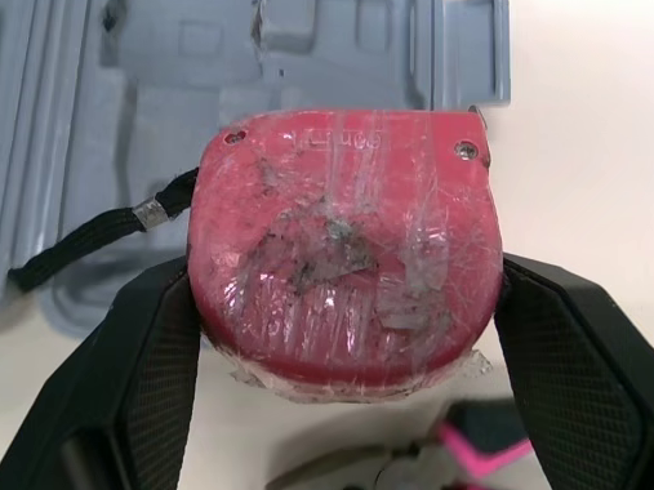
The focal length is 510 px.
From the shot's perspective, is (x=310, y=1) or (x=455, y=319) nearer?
(x=455, y=319)

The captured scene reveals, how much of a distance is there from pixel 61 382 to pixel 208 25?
143 mm

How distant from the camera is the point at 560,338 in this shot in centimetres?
7.7

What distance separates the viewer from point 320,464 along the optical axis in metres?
0.163

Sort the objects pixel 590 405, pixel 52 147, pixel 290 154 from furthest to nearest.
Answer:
pixel 52 147
pixel 290 154
pixel 590 405

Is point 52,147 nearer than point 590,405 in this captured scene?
No

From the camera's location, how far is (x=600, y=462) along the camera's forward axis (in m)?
0.068

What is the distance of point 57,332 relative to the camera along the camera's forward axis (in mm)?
142

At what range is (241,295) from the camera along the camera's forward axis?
0.084m

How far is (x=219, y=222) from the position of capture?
0.292 feet

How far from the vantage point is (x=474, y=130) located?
0.330 feet

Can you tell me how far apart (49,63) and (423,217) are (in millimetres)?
134

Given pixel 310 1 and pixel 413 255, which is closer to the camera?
pixel 413 255

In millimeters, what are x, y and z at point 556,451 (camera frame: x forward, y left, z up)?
(78, -35, -31)

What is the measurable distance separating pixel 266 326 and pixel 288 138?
1.47 inches

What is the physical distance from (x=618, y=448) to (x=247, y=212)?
64 mm

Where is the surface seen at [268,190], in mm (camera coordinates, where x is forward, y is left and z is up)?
(91, 11, 10)

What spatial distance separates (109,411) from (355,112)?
0.231ft

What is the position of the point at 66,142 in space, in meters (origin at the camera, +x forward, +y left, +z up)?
(0.151, 0.082, 0.032)

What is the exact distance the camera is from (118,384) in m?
0.062

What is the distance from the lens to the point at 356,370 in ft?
0.271

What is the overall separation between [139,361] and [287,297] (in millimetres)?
27

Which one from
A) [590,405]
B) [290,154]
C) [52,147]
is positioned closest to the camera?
[590,405]
